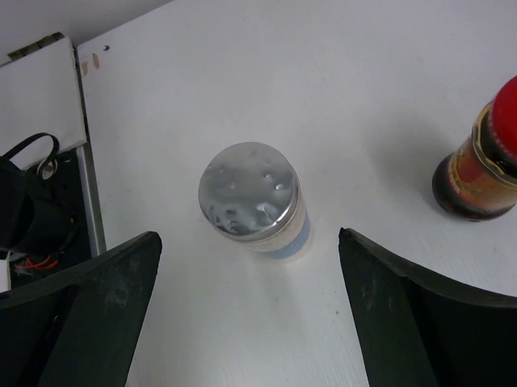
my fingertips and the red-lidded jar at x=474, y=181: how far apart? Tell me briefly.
The separation between the fingertips and the red-lidded jar at x=474, y=181 measures 17.3 centimetres.
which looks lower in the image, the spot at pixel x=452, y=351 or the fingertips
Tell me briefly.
In the image, the spot at pixel x=452, y=351 appears lower than the fingertips.
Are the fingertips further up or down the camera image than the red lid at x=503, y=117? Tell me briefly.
In the camera image, the fingertips appear further down.
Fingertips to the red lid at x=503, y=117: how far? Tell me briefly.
Measured from the fingertips, the red lid at x=503, y=117 is 15.5 centimetres away.
